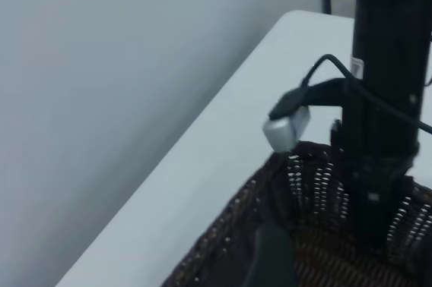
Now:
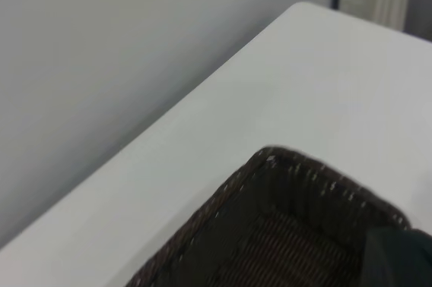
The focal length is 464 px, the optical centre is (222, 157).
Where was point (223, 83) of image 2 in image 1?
[225, 113]
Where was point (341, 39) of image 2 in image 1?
[340, 43]
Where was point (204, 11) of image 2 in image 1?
[193, 42]
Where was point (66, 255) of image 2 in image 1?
out of view
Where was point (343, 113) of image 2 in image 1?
hidden
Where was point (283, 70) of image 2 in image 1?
[285, 88]
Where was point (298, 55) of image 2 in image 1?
[298, 68]
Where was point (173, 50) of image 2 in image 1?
[167, 89]
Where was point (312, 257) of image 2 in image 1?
out of view
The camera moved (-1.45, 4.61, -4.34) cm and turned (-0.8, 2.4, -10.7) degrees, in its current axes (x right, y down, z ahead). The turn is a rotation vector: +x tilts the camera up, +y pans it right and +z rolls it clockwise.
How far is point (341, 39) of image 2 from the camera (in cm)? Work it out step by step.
In image 1: (340, 43)
Lens distortion: small
With the camera's turn undone = (340, 43) rotated by (0.8, -2.4, 10.7) degrees = (339, 59)
Parallax in y = 59 - 39 = 20 px
Pixels from centre = 59 - 157 = -98 px
Depth = (focal length * move down - pixels from centre * move ahead) / parallax = (464 * 4.61 - (-98) * (-4.34)) / 20 = (2139.04 - 425.32) / 20 = 1713.72 / 20 = 85.7 cm
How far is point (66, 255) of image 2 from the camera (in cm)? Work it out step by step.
In image 1: out of view, so can't triangulate
Estimated depth ~ 69.5 cm
